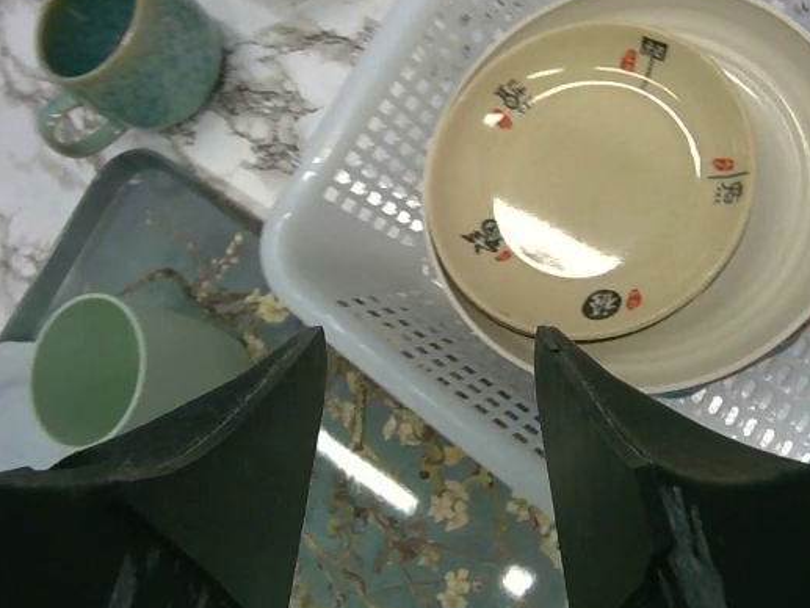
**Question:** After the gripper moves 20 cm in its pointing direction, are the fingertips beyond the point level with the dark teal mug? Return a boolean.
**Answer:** False

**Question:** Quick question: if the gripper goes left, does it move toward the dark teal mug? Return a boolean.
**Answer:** True

